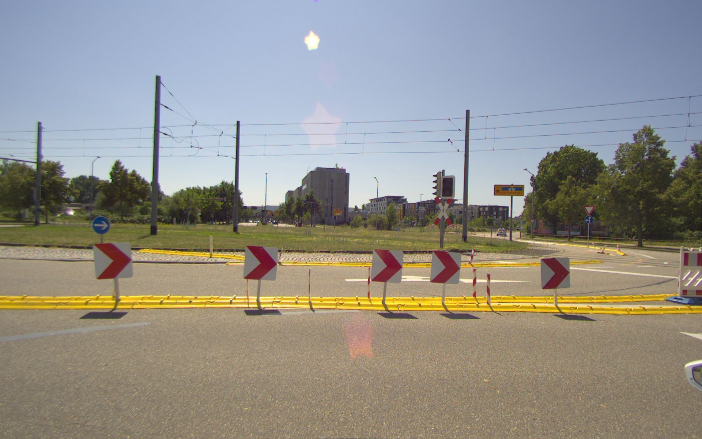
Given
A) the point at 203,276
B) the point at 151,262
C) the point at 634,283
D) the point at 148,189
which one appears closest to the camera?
the point at 151,262

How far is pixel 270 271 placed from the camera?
5759 millimetres

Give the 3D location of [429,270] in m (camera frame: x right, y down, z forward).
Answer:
(1.96, 1.20, 9.31)

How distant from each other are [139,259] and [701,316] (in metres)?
8.80

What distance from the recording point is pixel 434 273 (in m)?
8.70

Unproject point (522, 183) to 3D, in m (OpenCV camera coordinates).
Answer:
(12.02, -2.64, 25.63)

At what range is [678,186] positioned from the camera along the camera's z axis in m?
34.9

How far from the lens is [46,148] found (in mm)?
31601

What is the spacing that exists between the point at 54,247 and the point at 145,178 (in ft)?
196

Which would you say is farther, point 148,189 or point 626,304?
point 148,189

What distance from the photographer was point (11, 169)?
226 feet

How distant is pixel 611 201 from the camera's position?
1706 inches

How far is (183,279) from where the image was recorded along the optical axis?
265 inches

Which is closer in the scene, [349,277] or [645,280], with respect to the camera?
[349,277]

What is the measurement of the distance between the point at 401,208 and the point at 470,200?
55195 mm

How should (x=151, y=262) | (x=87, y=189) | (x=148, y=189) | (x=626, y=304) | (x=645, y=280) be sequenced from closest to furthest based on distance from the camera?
(x=151, y=262) < (x=626, y=304) < (x=645, y=280) < (x=87, y=189) < (x=148, y=189)

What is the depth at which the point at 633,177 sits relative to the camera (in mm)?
40508

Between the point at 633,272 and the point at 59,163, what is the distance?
6717 cm

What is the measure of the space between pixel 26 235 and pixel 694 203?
48488mm

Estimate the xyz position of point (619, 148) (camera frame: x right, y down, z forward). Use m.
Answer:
(32.21, -8.52, 43.55)

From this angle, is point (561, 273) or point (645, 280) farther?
point (645, 280)

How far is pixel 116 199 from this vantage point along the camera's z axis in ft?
195

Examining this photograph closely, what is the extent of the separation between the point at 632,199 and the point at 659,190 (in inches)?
100
